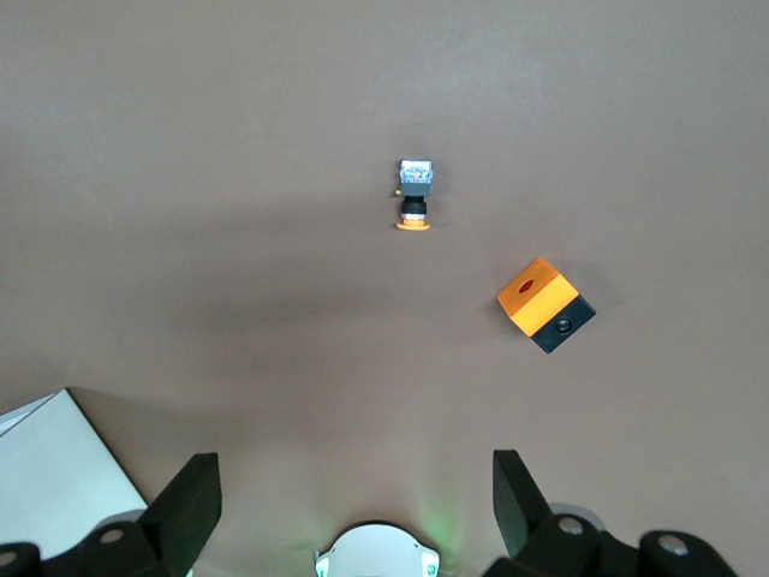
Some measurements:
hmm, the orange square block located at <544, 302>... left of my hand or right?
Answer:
right
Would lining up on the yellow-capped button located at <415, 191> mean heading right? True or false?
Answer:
true
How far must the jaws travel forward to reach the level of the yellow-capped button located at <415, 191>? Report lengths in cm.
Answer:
36.3 cm
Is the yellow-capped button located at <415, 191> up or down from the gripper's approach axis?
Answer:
up
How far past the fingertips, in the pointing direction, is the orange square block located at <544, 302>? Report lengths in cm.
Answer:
33.7 cm
